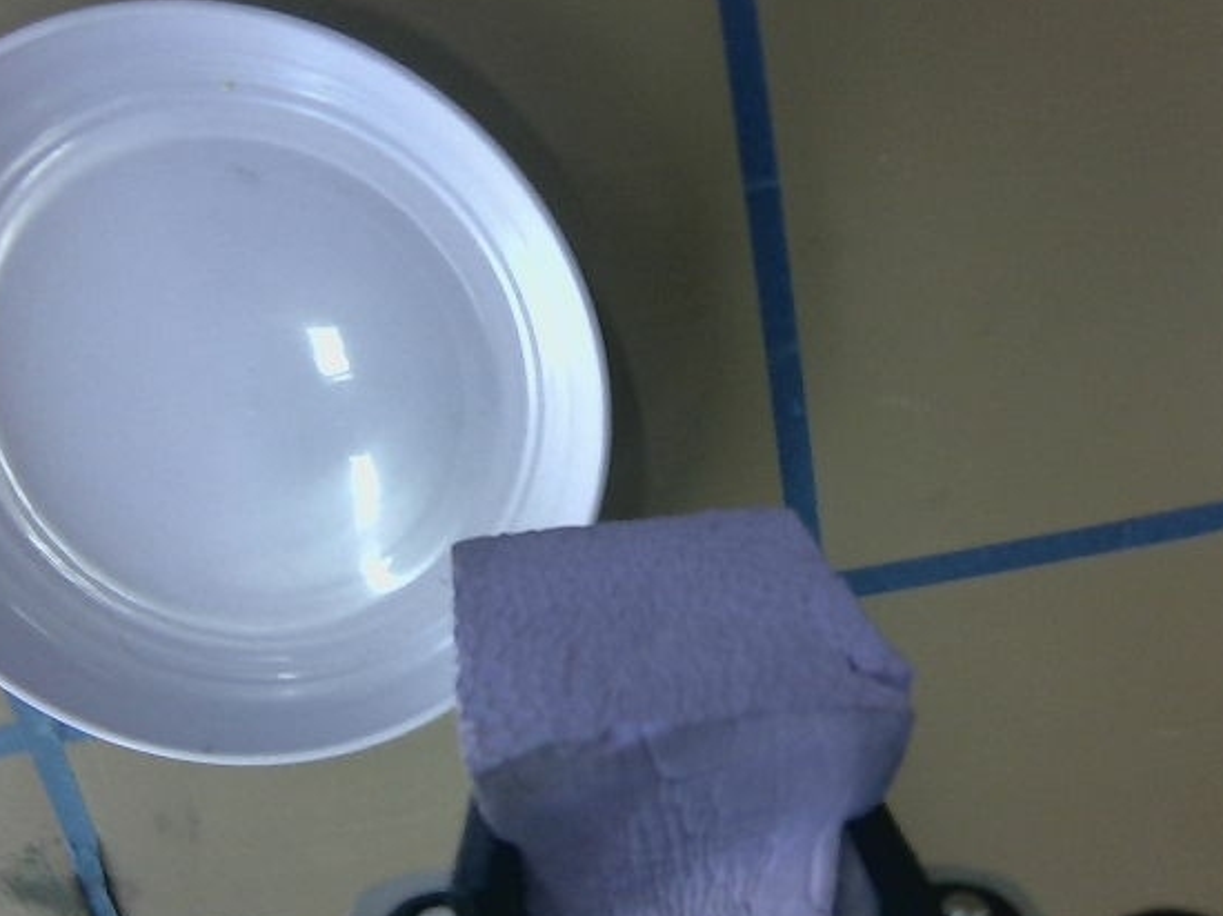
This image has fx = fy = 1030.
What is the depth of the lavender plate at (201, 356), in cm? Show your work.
True size ≈ 19.8 cm
Edges: (240, 7), (240, 765)
Size in the image = 765 - 7 = 758 px
Distance from the camera = focal length × true size / size in the image = 1030 × 19.8 / 758 = 26.9 cm
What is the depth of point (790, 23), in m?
0.27
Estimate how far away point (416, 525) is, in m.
0.30
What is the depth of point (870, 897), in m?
0.12
